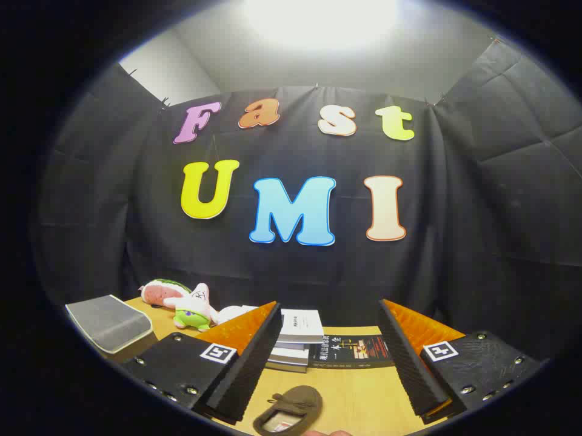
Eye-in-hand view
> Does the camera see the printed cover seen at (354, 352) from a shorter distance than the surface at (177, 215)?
Yes.
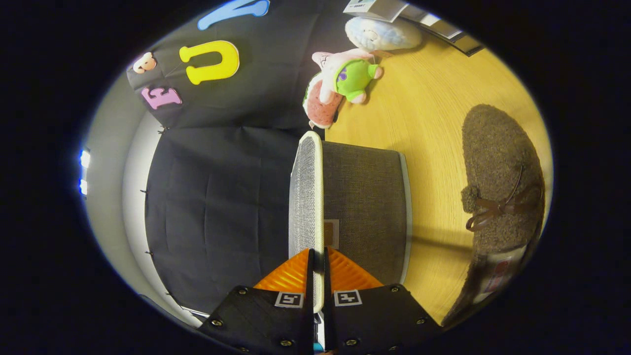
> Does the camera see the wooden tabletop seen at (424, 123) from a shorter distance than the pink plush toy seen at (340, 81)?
Yes.
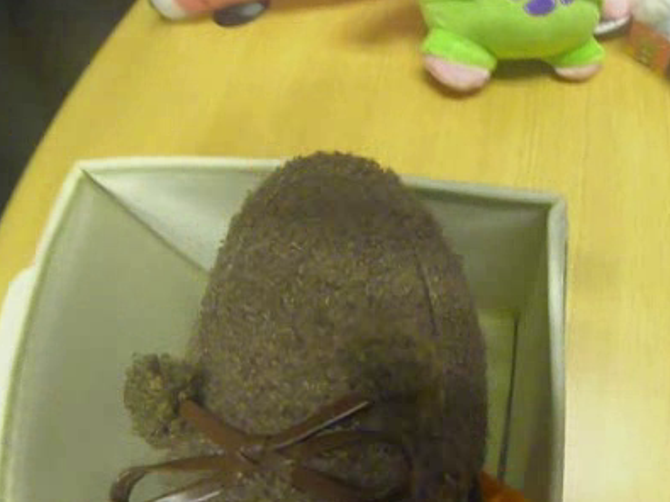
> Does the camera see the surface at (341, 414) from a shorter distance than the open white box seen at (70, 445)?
Yes.
